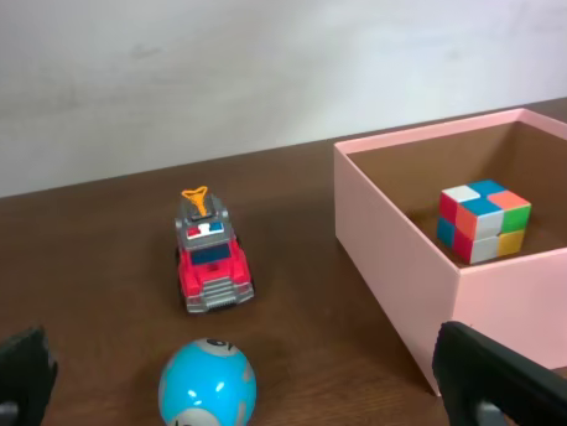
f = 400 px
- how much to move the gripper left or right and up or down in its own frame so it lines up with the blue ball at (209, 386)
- Left 2.0 cm and down 11.9 cm.
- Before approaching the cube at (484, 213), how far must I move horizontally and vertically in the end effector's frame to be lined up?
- Right 19.6 cm and down 7.9 cm.
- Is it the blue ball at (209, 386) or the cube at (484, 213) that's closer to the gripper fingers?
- The blue ball.
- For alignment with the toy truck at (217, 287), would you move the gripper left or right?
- Left.
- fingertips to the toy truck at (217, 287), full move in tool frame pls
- Left 2.4 cm, down 13.3 cm and forward 19.3 cm.
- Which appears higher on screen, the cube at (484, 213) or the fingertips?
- The cube at (484, 213).
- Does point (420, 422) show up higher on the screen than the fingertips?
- No.
